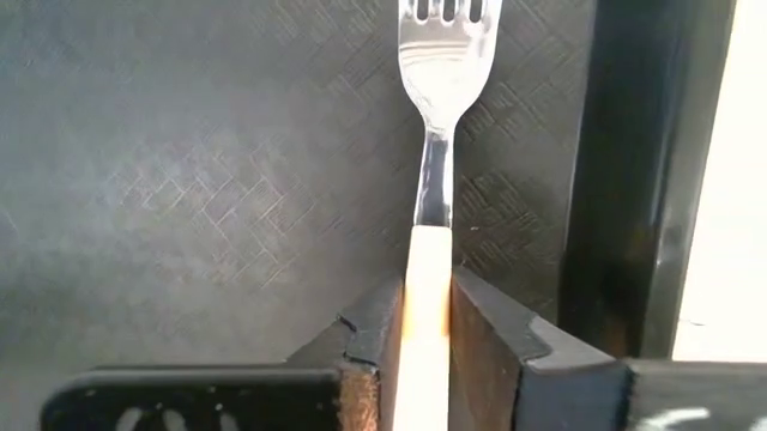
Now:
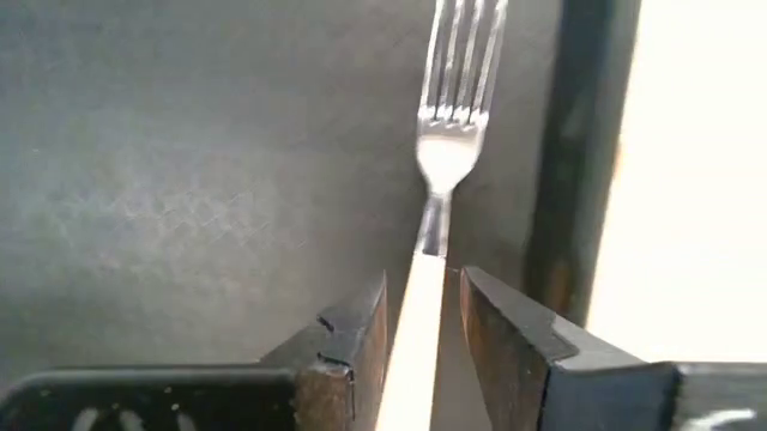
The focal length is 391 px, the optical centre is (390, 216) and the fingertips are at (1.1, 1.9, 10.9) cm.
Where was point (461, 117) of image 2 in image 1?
[460, 10]
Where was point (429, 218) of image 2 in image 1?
[428, 169]
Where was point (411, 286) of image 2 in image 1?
[412, 269]
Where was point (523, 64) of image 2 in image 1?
out of view
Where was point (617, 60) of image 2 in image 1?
out of view
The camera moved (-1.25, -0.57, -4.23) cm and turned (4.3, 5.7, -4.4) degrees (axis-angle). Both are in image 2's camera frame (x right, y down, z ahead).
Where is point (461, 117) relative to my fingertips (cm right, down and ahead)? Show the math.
In image 1: (460, 10)
Lens distortion: small
Without the rotation = (460, 10) rotated by (-4.3, -5.7, 4.4) degrees = (432, 53)
Parallax in y = 53 − 117 = -64 px
Pixels from centre = 53 − 216 = -163 px
Depth = (focal length × move down − pixels from centre × move ahead) ÷ parallax = (391 × (-0.57) − (-163) × (-4.23)) ÷ (-64) = (-222.87 − 689.49) ÷ (-64) = -912.36 ÷ (-64) = 14.3 cm
Right of the camera = (x − centre x) × depth ÷ focal length = (461 − 390) × 14.3 ÷ 391 = 2.6 cm
Down from the camera = (y − centre y) × depth ÷ focal length = (117 − 216) × 14.3 ÷ 391 = -3.6 cm
Offset = (right, down, depth) − fingertips = (2.6, -3.6, 14.3) − (1.1, 1.9, 10.9) = (1.5, -5.5, 3.4) cm
Between the fingers? no
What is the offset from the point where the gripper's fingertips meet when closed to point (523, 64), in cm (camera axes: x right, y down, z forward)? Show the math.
In image 1: out of view, so can't triangulate
Estimated depth ≈ 14.8 cm
Right of the camera = (x − centre x) × depth ÷ focal length = (523 − 390) × 14.8 ÷ 391 = 5.0 cm
Down from the camera = (y − centre y) × depth ÷ focal length = (64 − 216) × 14.8 ÷ 391 = -5.8 cm
Offset = (right, down, depth) − fingertips = (5.0, -5.8, 14.8) − (1.1, 1.9, 10.9) = (3.9, -7.7, 3.9) cm
Between the fingers? no
